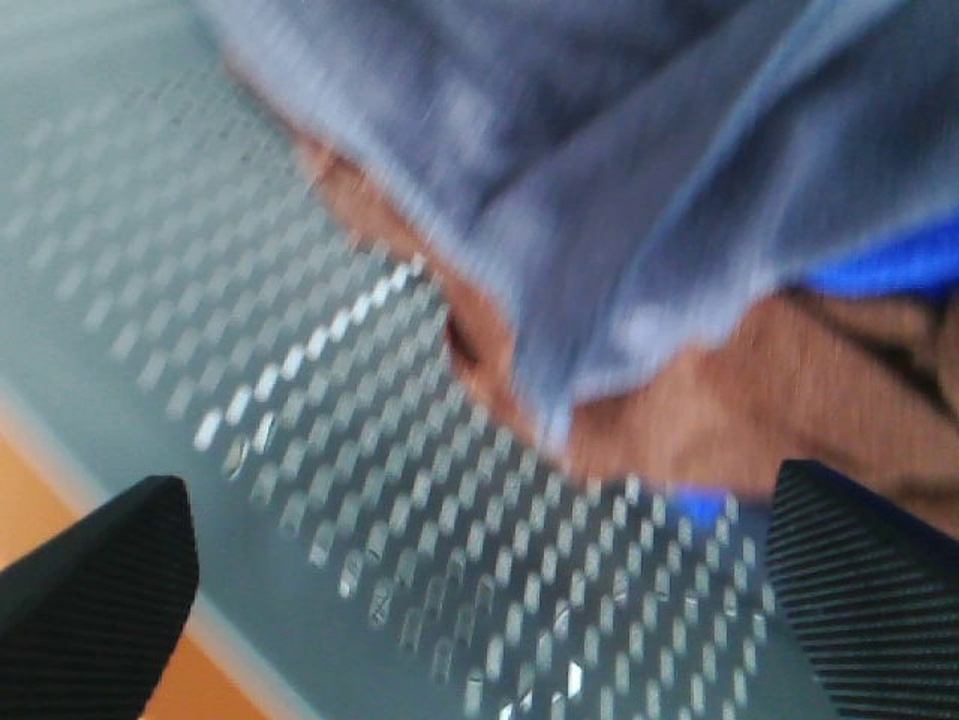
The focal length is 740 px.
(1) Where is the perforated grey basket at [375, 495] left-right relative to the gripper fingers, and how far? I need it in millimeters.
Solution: Best guess: 29 millimeters to the left.
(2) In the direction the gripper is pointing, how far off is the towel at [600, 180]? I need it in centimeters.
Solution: Looks like 5.7 centimeters.
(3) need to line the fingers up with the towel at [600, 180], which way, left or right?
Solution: Right, that's it.
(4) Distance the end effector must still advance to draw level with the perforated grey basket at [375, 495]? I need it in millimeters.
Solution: 88 millimeters or so.
